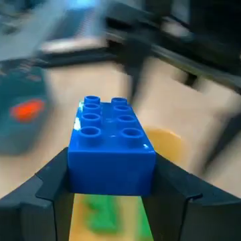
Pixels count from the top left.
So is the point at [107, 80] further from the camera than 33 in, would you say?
nope
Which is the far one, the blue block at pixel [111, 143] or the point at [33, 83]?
the point at [33, 83]
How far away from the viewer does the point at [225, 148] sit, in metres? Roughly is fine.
roughly 0.17 m
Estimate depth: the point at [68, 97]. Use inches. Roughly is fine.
roughly 20 in
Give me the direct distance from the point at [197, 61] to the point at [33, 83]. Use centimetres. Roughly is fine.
roughly 42 cm
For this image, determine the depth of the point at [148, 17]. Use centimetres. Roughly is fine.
roughly 17 cm
